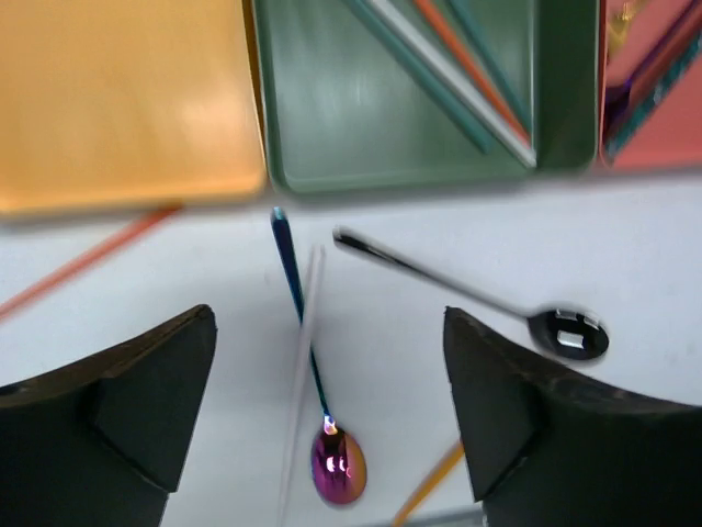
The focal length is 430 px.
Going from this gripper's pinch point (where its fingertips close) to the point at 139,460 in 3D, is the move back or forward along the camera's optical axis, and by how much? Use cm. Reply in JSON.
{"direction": "back", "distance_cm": 5.4}

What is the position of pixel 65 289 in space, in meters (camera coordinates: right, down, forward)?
(-0.183, 0.014, 0.281)

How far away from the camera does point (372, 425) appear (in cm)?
31.8

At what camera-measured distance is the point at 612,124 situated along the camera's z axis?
0.913 feet

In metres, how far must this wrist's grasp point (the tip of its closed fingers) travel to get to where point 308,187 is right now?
0.152

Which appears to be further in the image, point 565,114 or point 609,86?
point 609,86

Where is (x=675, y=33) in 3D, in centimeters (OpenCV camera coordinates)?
(22.4, -15.7, 28.7)

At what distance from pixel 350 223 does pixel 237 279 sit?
0.279ft

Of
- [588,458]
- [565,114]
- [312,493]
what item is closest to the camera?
[588,458]

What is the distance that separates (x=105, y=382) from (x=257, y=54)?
0.239 meters

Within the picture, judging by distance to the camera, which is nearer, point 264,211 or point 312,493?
point 264,211

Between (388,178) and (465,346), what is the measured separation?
0.185m

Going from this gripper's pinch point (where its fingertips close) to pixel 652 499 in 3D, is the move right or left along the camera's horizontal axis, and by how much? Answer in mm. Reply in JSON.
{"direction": "right", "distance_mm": 44}

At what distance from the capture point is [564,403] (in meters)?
0.068

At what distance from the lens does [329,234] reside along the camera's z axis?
0.291m

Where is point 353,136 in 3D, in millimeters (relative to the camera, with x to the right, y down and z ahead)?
(7, -85, 281)

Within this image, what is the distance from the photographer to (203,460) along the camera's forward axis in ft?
1.021

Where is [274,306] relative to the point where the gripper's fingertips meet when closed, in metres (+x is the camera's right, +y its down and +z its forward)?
(-0.041, 0.010, 0.147)

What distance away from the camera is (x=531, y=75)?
285mm

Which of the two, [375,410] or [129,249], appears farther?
[375,410]

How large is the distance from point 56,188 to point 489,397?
0.285m

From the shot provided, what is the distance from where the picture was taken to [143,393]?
9.7 centimetres

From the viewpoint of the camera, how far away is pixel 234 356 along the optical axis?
30.0 centimetres

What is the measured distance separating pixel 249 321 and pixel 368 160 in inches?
5.30

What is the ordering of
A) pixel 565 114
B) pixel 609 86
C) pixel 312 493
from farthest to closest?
pixel 312 493, pixel 609 86, pixel 565 114

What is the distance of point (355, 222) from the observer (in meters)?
0.292

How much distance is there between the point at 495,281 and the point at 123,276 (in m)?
0.256
